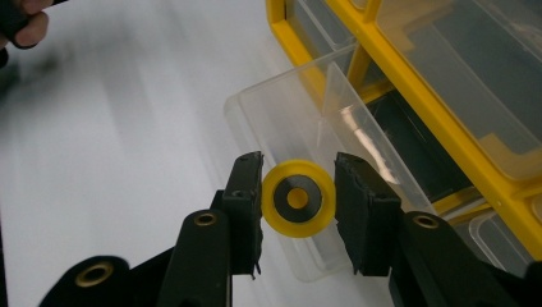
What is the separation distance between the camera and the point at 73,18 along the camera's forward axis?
14.10 inches

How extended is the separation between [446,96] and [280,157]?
0.510ft

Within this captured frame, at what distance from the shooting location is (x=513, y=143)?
0.12 meters

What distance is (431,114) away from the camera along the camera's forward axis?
14.8 cm

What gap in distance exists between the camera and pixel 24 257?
251 millimetres

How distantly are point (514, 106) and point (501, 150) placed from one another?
23 mm

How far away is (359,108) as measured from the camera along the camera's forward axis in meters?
0.18

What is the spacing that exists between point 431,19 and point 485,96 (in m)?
0.04

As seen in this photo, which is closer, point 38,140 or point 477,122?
point 477,122

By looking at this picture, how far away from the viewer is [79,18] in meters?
0.36

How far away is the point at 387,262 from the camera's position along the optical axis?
7.1 centimetres

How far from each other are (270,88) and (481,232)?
0.16 metres

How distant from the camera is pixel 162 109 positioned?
29.9 cm

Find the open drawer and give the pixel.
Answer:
[288, 120]

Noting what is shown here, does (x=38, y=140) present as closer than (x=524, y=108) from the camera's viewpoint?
No

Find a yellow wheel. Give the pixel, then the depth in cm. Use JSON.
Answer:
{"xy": [298, 197], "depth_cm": 8.6}

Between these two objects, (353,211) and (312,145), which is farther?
(312,145)

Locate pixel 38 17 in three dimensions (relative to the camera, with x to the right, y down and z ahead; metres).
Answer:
(-0.228, -0.134, 0.272)

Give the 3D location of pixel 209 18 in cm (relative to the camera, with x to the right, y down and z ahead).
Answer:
(-7.7, -16.8, 34.4)
